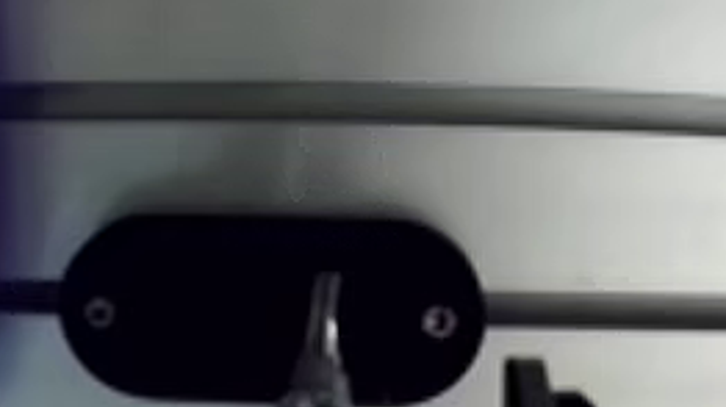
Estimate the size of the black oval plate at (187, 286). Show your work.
True span ≈ 10.3 cm
Opposite edges: (62, 305), (483, 315)
Apparent span = √((483 - 62)² + (315 - 305)²) = 421 px
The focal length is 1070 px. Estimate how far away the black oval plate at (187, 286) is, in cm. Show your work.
Depth = focal length × true span / apparent span = 1070 × 10.3 / 421 = 26.2 cm
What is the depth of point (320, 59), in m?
0.244
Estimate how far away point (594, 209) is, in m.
0.256
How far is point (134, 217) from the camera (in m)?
0.253
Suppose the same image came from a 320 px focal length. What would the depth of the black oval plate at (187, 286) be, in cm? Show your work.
Depth = focal length × true span / apparent span = 320 × 10.3 / 421 = 7.8 cm
